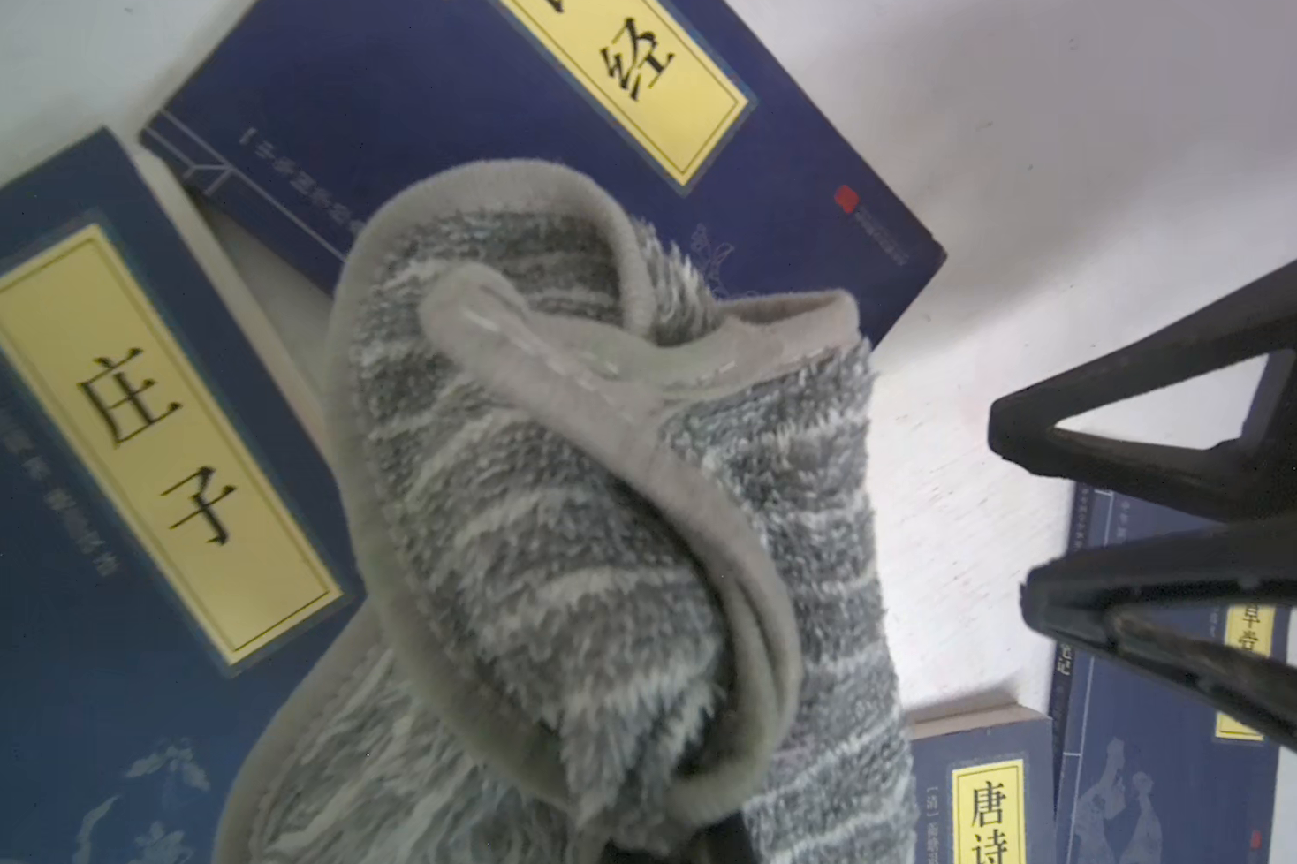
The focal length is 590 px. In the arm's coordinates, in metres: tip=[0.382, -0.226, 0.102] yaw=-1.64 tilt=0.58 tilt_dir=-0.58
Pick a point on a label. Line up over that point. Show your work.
Label: pixel (81, 333)
Spot straight below the gripper: (601, 636)
Gap right in the picture ≈ -0.114 m
Gap up in the picture ≈ 0.073 m
Picture right, in the arm's axes = (cos(yaw), sin(yaw)) = (cos(-1.64), sin(-1.64)) = (-0.069, -0.998)
Picture up, in the arm's axes = (-sin(yaw), cos(yaw)) = (0.998, -0.069)
Move = gap right * picture right + gap up * picture up = -0.114 * (-0.069, -0.998) + 0.073 * (0.998, -0.069) = (0.081, 0.109) m
Goal = tip + move = (0.382, -0.226) + (0.081, 0.109) = (0.463, -0.117) m
Distance to move = sqrt(0.081^2 + 0.109^2) = 0.136 m
Lined up to begin with (within 0.02 m)? 0.136 >= 0.02, so no
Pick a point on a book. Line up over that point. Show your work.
Book: pixel (440, 42)
Spot straight below the gripper: (601, 636)
Gap right in the picture ≈ -0.044 m
Gap up in the picture ≈ 0.152 m
Picture right, in the arm's axes = (cos(yaw), sin(yaw)) = (cos(-1.64), sin(-1.64)) = (-0.069, -0.998)
Picture up, in the arm's axes = (-sin(yaw), cos(yaw)) = (0.998, -0.069)
Move = gap right * picture right + gap up * picture up = -0.044 * (-0.069, -0.998) + 0.152 * (0.998, -0.069) = (0.155, 0.033) m
Goal = tip + move = (0.382, -0.226) + (0.155, 0.033) = (0.537, -0.193) m
Distance to move = sqrt(0.155^2 + 0.033^2) = 0.158 m
Lined up to begin with (within 0.02 m)? 0.158 >= 0.02, so no
